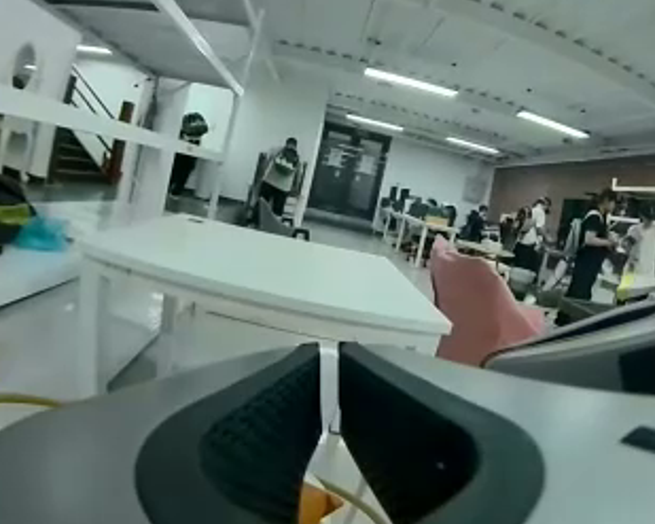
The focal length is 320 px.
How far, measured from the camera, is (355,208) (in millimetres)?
5252

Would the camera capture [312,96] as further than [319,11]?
Yes

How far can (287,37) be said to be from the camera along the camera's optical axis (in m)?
3.757

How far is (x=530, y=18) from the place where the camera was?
2116mm

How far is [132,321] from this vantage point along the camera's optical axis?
143.4cm

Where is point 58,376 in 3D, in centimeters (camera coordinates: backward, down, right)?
(-91.9, 43.8, -90.6)

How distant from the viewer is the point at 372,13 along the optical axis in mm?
2757

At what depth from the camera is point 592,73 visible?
2.373 meters

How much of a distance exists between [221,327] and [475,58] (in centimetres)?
397.1

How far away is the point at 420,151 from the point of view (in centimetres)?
504.3

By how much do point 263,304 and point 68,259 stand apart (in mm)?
581

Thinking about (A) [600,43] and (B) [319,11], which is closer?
(A) [600,43]

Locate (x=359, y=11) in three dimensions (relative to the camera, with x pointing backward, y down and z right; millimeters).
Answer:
(-2764, -2675, 354)

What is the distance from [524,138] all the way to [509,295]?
16.081 ft

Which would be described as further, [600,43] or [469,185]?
[469,185]

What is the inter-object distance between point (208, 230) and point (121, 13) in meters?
0.875

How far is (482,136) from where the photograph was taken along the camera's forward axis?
465.8cm
